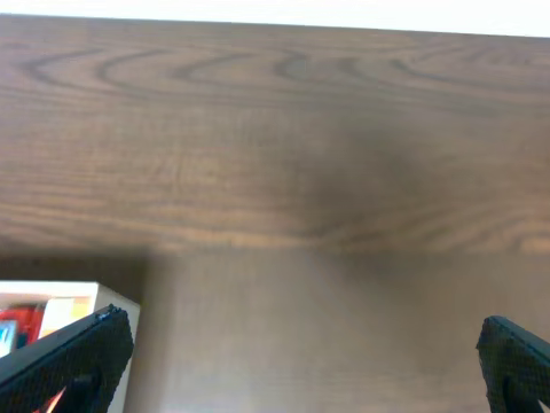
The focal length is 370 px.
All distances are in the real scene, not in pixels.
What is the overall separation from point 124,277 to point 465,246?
14.57 inches

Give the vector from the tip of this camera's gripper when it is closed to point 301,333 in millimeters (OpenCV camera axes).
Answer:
(21, 91, 273)

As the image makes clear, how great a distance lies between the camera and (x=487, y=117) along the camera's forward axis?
47.8 cm

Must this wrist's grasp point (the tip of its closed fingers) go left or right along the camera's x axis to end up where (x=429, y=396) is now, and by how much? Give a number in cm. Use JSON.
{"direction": "right", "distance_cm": 14.0}

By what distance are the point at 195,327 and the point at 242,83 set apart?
313 mm

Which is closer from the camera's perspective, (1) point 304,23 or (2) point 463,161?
(2) point 463,161

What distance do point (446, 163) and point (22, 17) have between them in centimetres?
61.8

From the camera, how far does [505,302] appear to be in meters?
0.377

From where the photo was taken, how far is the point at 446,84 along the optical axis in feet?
1.646

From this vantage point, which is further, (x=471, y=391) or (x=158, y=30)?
(x=158, y=30)

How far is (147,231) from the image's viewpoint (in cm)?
41.4

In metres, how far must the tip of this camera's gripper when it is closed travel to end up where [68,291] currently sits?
0.252

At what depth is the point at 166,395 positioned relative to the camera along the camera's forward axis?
0.347 metres

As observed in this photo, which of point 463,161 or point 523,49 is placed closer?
point 463,161

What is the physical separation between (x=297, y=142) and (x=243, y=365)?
0.851 ft

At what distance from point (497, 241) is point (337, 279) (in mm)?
192

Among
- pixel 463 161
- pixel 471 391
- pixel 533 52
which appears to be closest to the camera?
pixel 471 391

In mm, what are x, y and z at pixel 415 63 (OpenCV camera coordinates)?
(202, -205, 518)

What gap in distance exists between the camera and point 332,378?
350mm

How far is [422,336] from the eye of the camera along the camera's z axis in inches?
14.34

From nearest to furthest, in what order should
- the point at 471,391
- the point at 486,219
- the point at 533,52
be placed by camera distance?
the point at 471,391 < the point at 486,219 < the point at 533,52

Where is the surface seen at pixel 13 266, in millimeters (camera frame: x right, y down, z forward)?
(-268, 62, 399)

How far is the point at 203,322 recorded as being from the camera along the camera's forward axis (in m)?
0.374

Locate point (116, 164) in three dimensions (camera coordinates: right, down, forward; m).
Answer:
(-0.185, -0.049, 0.449)

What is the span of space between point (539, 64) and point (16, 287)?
0.683m

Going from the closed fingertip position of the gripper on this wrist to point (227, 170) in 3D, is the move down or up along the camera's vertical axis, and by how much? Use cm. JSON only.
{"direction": "up", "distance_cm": 7.7}

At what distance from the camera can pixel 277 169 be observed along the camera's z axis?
446 millimetres
